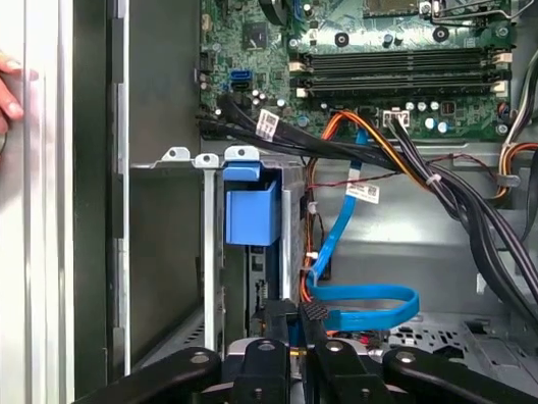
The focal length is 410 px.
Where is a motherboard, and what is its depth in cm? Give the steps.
Position in the image: (329, 16)
Edge pixels: (202, 27), (514, 27)
Apparent size = 514 - 202 = 312 px
Actual size ≈ 24.6 cm
Depth = focal length * actual size / apparent size = 410 * 24.6 / 312 = 32.3 cm
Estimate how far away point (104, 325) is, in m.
0.20
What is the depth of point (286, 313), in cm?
15.9
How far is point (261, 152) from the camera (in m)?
0.29
